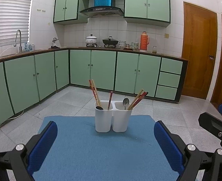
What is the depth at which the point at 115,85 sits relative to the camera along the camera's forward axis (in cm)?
213.2

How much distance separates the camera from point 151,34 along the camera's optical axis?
2135mm

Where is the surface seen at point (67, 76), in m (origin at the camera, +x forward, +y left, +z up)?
(2.258, 0.859, 0.279)

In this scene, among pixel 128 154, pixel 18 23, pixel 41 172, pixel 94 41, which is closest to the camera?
pixel 41 172

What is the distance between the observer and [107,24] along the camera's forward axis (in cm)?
229.5

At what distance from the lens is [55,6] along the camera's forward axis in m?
1.961

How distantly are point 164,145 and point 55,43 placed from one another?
2.793m

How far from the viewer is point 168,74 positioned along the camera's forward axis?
179.6 centimetres

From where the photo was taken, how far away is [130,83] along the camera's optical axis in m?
2.039

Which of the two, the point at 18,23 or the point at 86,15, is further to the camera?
the point at 86,15

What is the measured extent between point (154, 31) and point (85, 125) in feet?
7.480

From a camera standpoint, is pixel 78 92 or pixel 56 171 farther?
pixel 78 92

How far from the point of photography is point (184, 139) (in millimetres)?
1119

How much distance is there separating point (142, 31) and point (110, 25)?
67.8cm

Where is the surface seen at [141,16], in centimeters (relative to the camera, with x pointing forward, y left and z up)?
(168.1, -51.0, 120.4)

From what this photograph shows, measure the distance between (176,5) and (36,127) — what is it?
3124mm

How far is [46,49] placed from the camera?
172.3 cm
